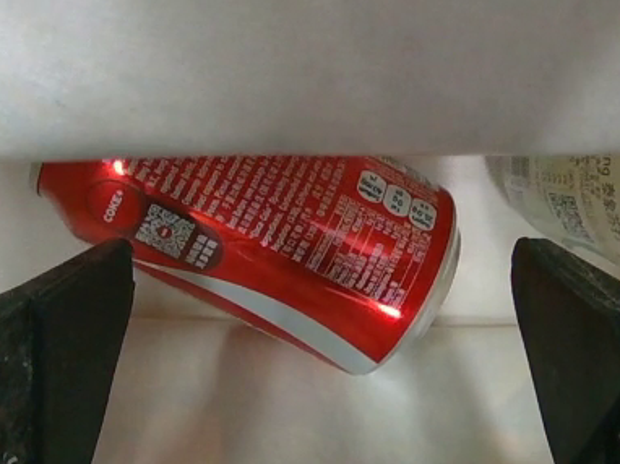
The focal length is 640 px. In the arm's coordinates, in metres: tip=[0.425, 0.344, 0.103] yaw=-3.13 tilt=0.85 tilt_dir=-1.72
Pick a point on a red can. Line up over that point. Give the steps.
Red can: at (333, 253)
Going straight down, the gripper lands at: (309, 235)
Offset right in the picture ≈ 0.007 m
Offset up in the picture ≈ -0.006 m
Picture right, in the arm's axes = (cos(yaw), sin(yaw)) = (cos(-3.13), sin(-3.13)) = (-1.000, -0.012)
Picture up, in the arm's axes = (-sin(yaw), cos(yaw)) = (0.012, -1.000)
Move = offset right · picture right + offset up · picture up = 0.007 · (-1.000, -0.012) + (-0.006) · (0.012, -1.000) = (-0.007, 0.006) m
Goal = tip + move = (0.425, 0.344) + (-0.007, 0.006) = (0.418, 0.350) m
Length of the move = √((-0.007)² + 0.006²) = 0.009 m
Lined up before the move (within 0.02 m)? 0.009 < 0.02, so yes
